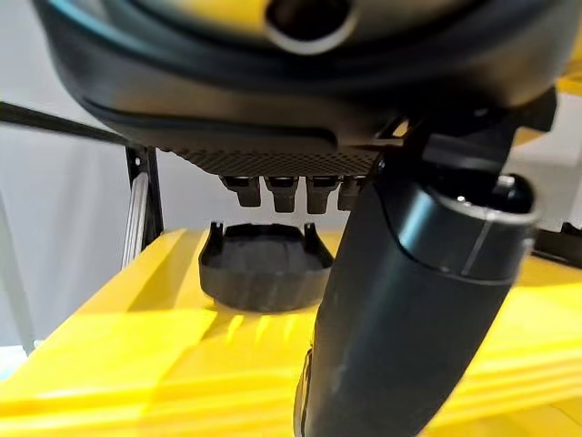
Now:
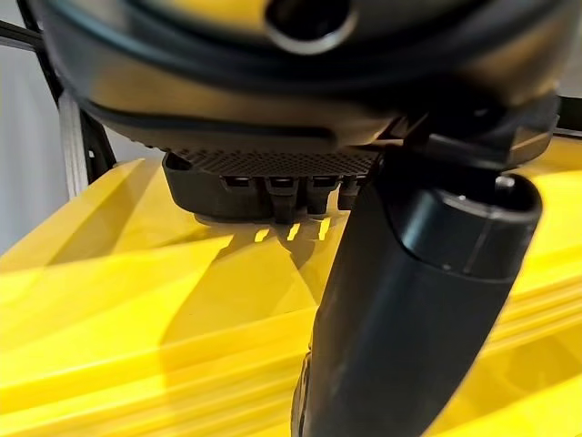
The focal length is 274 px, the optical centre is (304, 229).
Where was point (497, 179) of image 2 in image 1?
on the gripper
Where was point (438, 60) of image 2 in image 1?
on the gripper
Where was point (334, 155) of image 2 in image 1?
on the gripper
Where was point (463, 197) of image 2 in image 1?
on the gripper
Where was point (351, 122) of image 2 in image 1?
on the gripper
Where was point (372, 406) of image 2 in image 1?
on the gripper
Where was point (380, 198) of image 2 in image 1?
on the gripper
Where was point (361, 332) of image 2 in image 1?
on the gripper
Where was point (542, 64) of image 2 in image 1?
on the gripper
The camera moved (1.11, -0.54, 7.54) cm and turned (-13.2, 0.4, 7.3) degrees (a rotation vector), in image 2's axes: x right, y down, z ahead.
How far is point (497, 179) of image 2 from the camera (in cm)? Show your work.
In image 1: it moves with the camera, so can't triangulate
Estimated depth ≈ 5.4 cm
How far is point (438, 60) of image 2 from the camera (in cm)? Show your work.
In image 1: it moves with the camera, so can't triangulate
Estimated depth ≈ 4.5 cm
